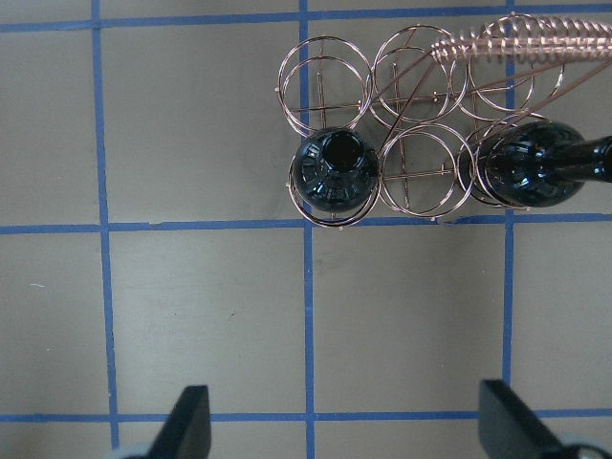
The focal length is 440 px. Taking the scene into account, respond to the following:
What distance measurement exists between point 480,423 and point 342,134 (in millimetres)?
177

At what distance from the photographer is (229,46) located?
0.514m

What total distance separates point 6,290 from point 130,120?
0.261 metres

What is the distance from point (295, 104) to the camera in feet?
1.700

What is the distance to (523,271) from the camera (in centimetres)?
52.6

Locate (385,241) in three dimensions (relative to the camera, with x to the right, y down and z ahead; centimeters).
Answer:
(8.8, 1.8, 52.8)

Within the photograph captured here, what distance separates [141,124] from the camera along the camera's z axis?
523 mm

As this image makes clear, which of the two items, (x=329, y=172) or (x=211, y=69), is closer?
(x=329, y=172)

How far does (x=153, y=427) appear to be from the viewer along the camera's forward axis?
1.808 feet

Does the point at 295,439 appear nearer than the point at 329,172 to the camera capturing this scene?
No

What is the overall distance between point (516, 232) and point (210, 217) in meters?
0.365

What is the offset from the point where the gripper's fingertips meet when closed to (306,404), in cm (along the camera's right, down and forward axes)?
(-1.7, 16.0, 38.5)

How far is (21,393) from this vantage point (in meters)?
0.552

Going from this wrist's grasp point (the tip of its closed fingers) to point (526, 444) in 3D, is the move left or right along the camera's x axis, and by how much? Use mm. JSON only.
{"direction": "right", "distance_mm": 44}

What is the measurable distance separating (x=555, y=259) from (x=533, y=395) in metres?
0.168

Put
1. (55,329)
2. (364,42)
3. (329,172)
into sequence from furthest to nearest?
(55,329) > (364,42) > (329,172)

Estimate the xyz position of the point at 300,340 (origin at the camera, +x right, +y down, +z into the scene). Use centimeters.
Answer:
(-1.3, 13.9, 53.9)

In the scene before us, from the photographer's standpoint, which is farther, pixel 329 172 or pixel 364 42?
pixel 364 42

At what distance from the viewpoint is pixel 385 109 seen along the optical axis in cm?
51.3

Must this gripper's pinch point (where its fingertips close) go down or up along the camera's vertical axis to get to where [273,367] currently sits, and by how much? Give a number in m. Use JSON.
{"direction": "down", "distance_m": 0.113}

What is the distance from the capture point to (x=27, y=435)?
55.6cm

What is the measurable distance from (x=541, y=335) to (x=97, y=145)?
1.902 feet

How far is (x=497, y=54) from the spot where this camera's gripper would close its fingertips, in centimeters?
16.0

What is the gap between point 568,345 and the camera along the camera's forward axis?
532mm

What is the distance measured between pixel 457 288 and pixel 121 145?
1.428ft

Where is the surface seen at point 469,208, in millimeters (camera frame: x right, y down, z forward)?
(187, -21, 522)

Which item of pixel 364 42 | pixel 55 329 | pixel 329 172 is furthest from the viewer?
pixel 55 329
